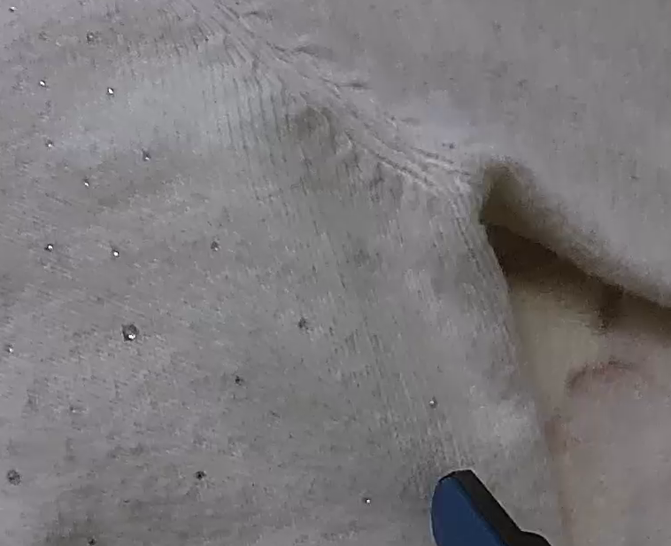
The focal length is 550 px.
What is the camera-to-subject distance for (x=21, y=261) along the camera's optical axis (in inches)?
10.02

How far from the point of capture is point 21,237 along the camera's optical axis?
0.841 ft

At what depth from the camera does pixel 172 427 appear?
249 mm

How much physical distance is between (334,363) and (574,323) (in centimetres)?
14.0

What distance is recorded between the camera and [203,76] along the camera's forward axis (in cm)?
27.5

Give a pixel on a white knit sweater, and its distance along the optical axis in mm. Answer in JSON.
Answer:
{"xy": [112, 245], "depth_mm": 260}

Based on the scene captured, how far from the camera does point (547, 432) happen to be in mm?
270

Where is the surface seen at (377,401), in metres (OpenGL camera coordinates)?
(0.022, -0.061, -0.257)

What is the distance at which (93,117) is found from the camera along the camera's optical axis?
0.27m

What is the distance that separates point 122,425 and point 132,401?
0.046 ft

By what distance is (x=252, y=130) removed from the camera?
0.892 feet

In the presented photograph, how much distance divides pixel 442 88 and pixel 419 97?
1.6 centimetres

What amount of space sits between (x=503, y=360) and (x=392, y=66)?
0.16 meters

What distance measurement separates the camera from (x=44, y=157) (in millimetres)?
264

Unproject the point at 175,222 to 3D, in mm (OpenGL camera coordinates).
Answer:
(-80, 26, -263)
